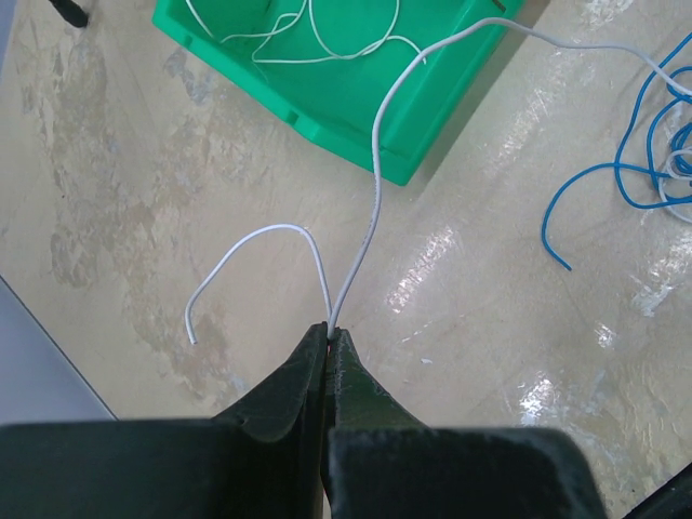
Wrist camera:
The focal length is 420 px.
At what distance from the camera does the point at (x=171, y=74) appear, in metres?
Roughly 0.359 m.
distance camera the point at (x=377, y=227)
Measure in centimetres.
29.1 cm from the camera.
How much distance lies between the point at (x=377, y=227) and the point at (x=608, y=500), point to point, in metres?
Looks like 0.217 m.
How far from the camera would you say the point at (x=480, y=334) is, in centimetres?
Roughly 26.9 cm.
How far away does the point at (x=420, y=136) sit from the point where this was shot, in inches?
Approximately 9.3 in.
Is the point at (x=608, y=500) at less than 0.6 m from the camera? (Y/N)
Y
